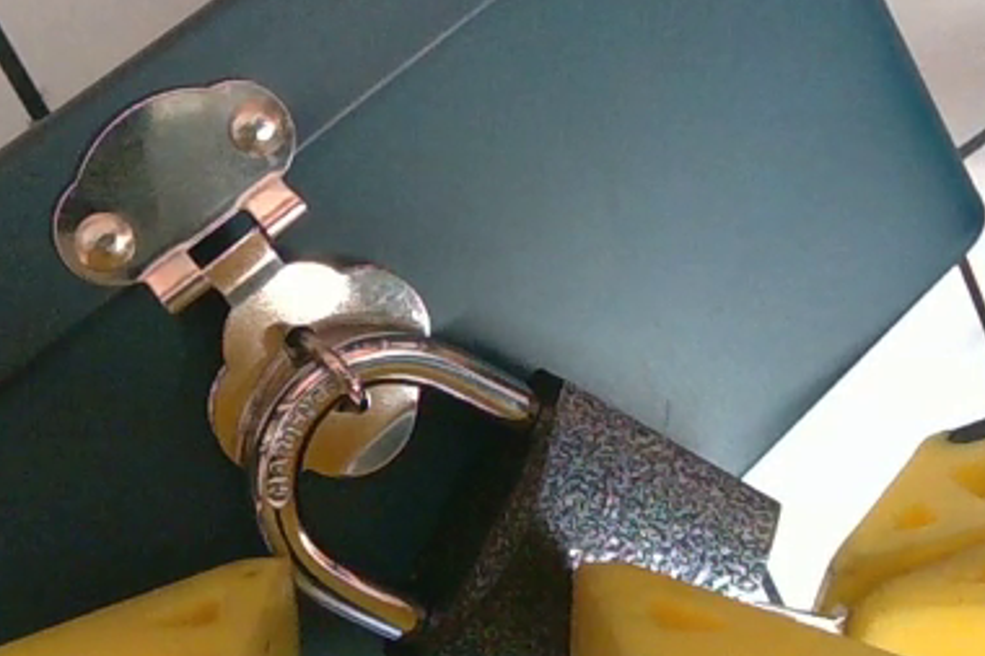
The hasp at <177, 187> won't move. To reach it, does the dark box at <631, 79> go up or down in the image?
down

To sit in the horizontal centre of the image, should the hasp at <177, 187> move right or left?
right

If you use the dark box at <631, 79> as a reference, is the hasp at <177, 187> on the left or the right in the photo?
left

Will the fingertips go beyond the dark box at <631, 79> if the gripper is pushed forward 0.6 inches? Answer yes or no.
no

